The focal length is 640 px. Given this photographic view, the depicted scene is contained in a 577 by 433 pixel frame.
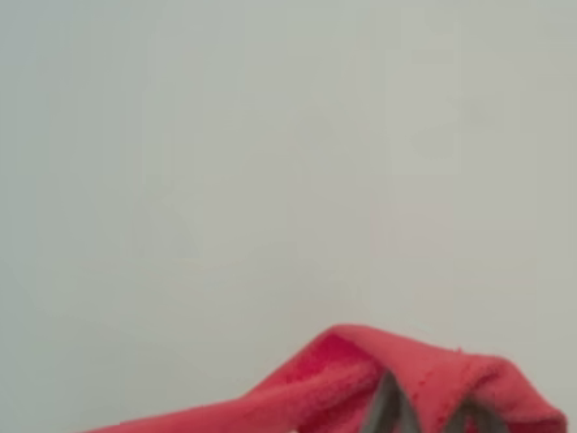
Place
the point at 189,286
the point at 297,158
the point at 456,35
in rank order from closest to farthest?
the point at 456,35, the point at 297,158, the point at 189,286

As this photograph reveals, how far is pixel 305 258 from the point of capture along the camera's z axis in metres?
0.501

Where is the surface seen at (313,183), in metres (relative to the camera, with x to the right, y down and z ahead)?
(0.019, -0.024, 0.496)

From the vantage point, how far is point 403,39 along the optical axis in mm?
458

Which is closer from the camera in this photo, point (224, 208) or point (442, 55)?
point (442, 55)

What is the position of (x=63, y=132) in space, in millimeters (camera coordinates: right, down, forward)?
(-178, -63, 610)

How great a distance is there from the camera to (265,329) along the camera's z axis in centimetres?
52.0

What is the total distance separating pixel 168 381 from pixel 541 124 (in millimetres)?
369

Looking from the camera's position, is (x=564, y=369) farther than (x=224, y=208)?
No

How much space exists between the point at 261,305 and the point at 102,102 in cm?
20.7

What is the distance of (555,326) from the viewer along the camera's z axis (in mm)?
406

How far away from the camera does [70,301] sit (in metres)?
0.617

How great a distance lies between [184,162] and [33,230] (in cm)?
17.1

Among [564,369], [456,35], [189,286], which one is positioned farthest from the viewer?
[189,286]

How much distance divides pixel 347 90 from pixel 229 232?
14.3 cm

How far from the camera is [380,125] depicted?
18.41 inches

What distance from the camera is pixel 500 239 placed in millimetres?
425

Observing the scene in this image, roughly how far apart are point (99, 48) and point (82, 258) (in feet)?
0.554

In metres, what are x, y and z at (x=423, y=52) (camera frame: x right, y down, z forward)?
(0.091, -0.109, 0.451)

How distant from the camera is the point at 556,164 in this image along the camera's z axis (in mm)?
406

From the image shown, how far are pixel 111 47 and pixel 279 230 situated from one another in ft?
0.647

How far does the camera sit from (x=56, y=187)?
0.617m

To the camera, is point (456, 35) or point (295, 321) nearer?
point (456, 35)
